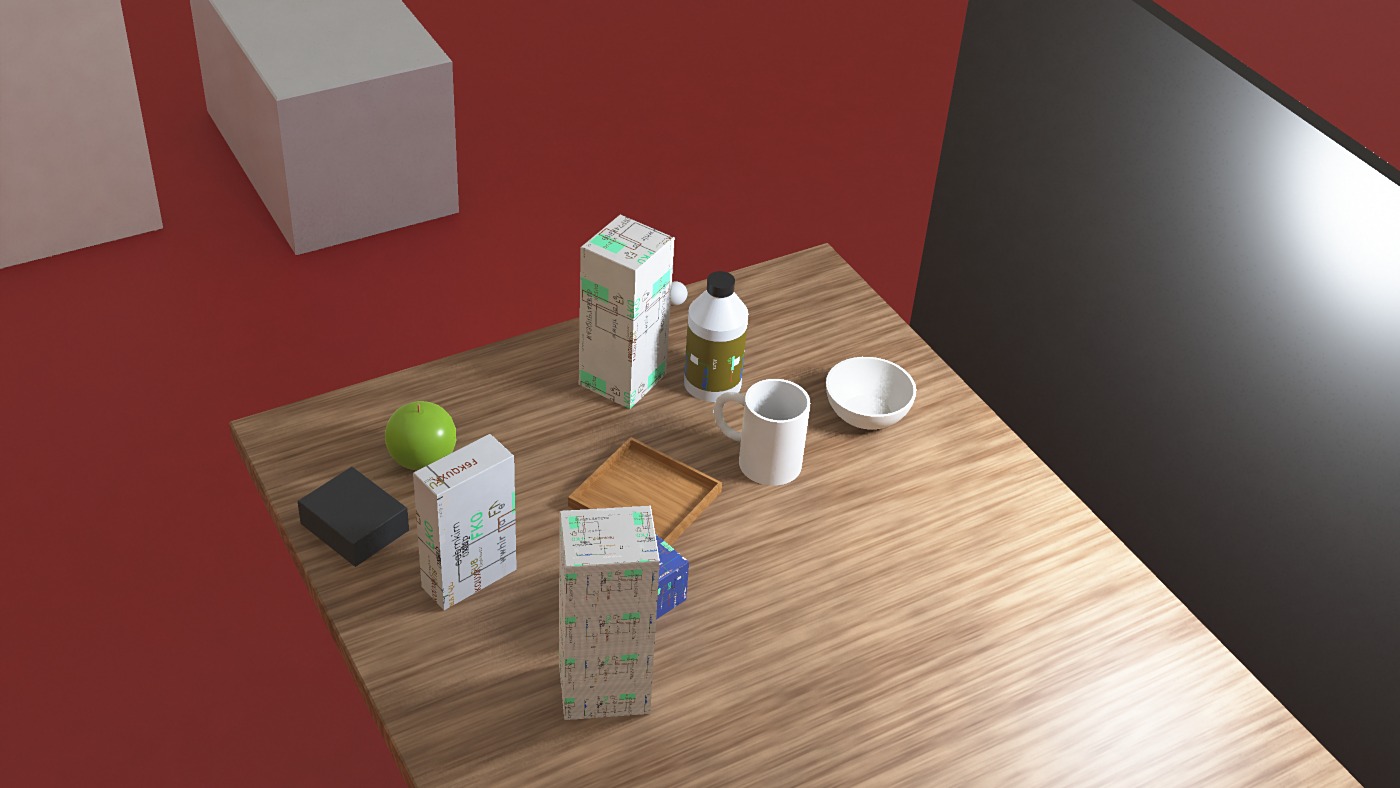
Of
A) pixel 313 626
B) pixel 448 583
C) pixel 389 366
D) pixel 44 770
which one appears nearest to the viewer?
pixel 448 583

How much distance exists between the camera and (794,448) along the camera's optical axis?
1758 mm

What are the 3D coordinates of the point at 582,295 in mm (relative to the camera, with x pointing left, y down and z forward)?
(125, -105, 1799)

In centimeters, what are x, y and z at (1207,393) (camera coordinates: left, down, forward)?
(-54.8, -0.1, 182.2)

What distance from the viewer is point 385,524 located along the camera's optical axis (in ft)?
5.473

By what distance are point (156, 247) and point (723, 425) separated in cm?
204.5

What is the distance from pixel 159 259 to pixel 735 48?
1.529 m

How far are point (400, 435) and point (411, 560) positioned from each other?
135 mm

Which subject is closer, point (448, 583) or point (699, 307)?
point (448, 583)

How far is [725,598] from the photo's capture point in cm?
166.3

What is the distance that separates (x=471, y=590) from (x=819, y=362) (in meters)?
0.519

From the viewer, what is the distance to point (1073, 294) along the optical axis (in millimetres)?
1979

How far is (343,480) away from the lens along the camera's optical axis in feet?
5.596

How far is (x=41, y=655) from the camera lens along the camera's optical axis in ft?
8.758

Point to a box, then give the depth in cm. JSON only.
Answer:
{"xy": [466, 520], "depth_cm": 157.5}

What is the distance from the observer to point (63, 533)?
286.5 centimetres

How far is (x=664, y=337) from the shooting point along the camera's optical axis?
73.33 inches

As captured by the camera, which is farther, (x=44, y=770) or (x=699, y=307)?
(x=44, y=770)
